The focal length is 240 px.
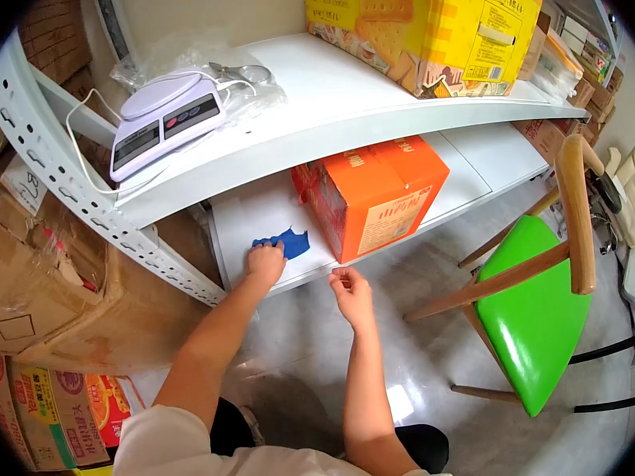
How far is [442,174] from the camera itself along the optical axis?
418 millimetres

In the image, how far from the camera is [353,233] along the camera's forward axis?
473 millimetres

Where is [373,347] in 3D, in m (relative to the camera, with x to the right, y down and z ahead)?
(0.094, 0.182, 0.371)

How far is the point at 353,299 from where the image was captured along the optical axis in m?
0.41

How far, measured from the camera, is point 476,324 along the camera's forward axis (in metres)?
0.39

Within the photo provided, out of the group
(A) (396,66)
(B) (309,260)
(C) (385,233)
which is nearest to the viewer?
(A) (396,66)

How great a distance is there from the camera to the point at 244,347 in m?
0.76

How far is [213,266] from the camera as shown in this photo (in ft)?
2.42

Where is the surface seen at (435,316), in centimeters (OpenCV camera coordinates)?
(41.4, 27.4, 75.6)

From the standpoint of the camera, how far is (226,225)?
669 millimetres

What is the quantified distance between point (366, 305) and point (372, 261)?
507 mm

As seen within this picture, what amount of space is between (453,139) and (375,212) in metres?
0.67

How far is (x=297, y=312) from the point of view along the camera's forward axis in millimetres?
805

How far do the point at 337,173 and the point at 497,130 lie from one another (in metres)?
1.00

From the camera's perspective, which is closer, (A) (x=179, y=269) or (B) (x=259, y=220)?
(A) (x=179, y=269)

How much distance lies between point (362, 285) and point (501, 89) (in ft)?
1.49

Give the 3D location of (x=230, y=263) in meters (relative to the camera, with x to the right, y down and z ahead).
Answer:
(-0.232, 0.067, 0.622)

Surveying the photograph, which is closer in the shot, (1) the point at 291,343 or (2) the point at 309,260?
(2) the point at 309,260

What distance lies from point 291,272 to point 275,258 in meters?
0.09

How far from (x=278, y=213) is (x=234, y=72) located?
1.411ft

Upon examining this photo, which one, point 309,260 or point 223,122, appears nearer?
point 223,122

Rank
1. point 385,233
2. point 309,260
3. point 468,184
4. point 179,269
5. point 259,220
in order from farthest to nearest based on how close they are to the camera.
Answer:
point 468,184
point 259,220
point 309,260
point 385,233
point 179,269

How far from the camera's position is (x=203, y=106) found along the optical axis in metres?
0.22
